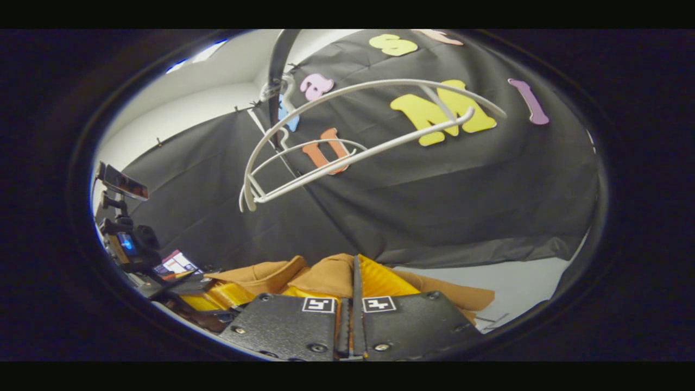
how far is it the spot at pixel column 291, row 160 to the spot at pixel column 456, row 133
Answer in mm. 895 mm
Between the spot at pixel column 274, row 309 and the spot at pixel column 304, row 165, how far is it in mm? 964 mm
distance from camera to the spot at pixel column 274, row 309 in mm? 60 mm
depth of the spot at pixel column 304, row 165
Answer in mm. 931 mm
